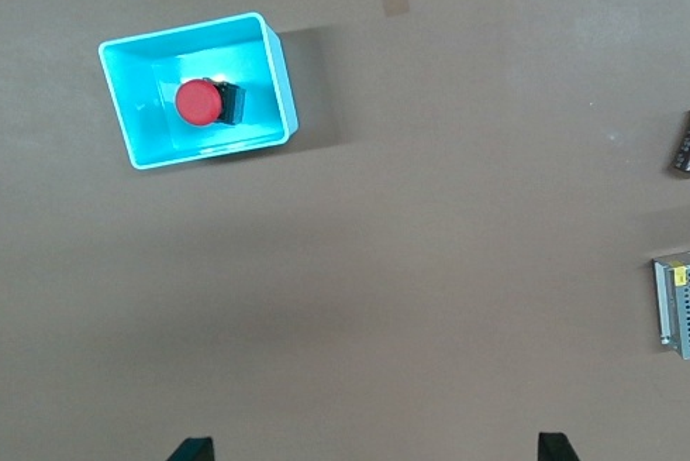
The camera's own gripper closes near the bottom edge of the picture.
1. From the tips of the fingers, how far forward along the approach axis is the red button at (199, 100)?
30.4 cm
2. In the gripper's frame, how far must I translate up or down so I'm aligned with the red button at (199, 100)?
up: 15.4 cm
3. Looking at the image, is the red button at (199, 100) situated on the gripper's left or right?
left
